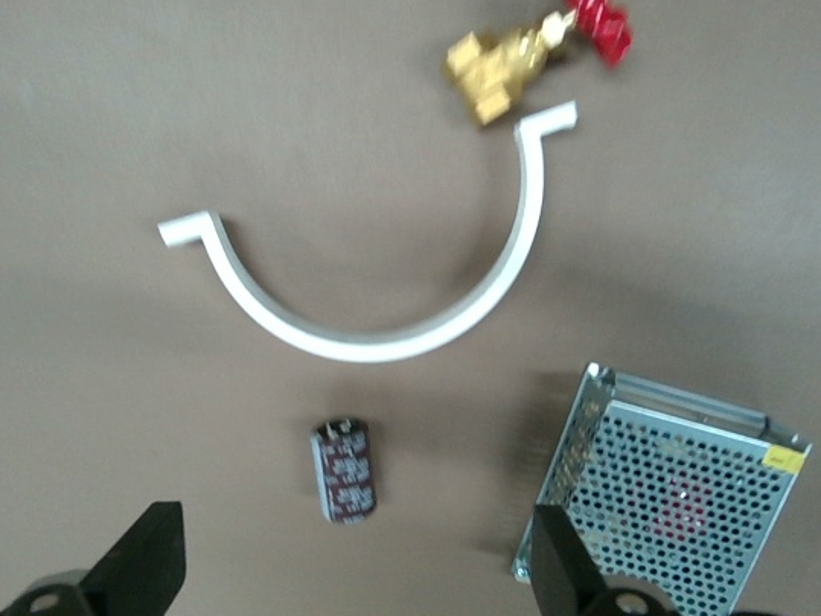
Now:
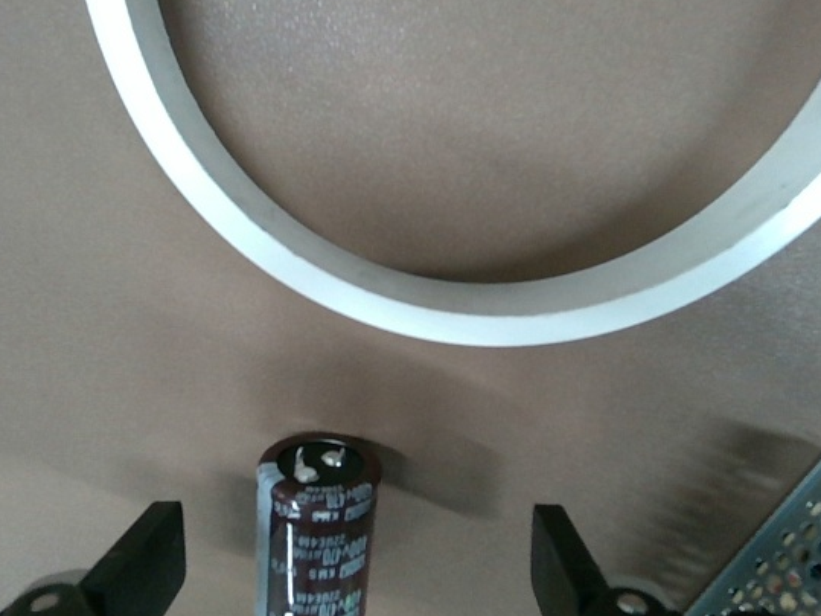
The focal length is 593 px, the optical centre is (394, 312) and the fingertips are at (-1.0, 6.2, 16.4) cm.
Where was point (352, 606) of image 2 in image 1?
[368, 496]
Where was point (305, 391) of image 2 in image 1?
[326, 399]
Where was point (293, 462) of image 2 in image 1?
[326, 430]
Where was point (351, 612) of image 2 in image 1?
[368, 499]
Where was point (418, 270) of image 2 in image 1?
[368, 329]
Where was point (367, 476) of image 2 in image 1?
[362, 430]
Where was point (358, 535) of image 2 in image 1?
[362, 458]
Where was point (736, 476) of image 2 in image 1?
[545, 398]
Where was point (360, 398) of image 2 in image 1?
[352, 395]
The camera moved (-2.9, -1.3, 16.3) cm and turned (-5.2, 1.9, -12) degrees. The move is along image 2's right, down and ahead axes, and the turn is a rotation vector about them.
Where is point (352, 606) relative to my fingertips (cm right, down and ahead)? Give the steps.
Match in image 1: (368, 496)
Lens distortion: small
Without the rotation = (368, 496) rotated by (5.2, -1.9, 12) degrees = (318, 428)
Shift in y = 428 − 606 = -178 px
Pixels from centre = 428 − 312 = 116 px
Depth = (focal length × move down − pixels from centre × move ahead) / shift = (593 × (-1.3) − 116 × 16.3) / (-178) = (-770.9 − 1890.8) / (-178) = -2661.7 / (-178) = 15.0 cm
Right of the camera = (x − centre x) × depth / focal length = (352 − 394) × 15.0 / 593 = -1.1 cm
Down from the camera = (y − centre y) × depth / focal length = (606 − 312) × 15.0 / 593 = 7.4 cm
Offset = (right, down, depth) − fingertips = (-1.1, 7.4, 15.0) − (-1.0, 6.2, 16.4) = (-0.1, 1.2, -1.4) cm
Between the fingers? maybe
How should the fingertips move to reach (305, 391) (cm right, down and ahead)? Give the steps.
Match in image 1: (326, 399)
Lens distortion: small
Without the rotation = (326, 399) rotated by (5.2, -1.9, 12) degrees = (296, 327)
Shift in y = 327 − 391 = -64 px
Pixels from centre = 327 − 312 = 15 px
Depth = (focal length × move down − pixels from centre × move ahead) / shift = (593 × (-1.3) − 15 × 16.3) / (-64) = (-770.9 − 244.5) / (-64) = -1015.4 / (-64) = 15.9 cm
Right of the camera = (x − centre x) × depth / focal length = (305 − 394) × 15.9 / 593 = -2.4 cm
Down from the camera = (y − centre y) × depth / focal length = (391 − 312) × 15.9 / 593 = 2.1 cm
Offset = (right, down, depth) − fingertips = (-2.4, 2.1, 15.9) − (-1.0, 6.2, 16.4) = (-1.4, -4.1, -0.5) cm
Between the fingers? no
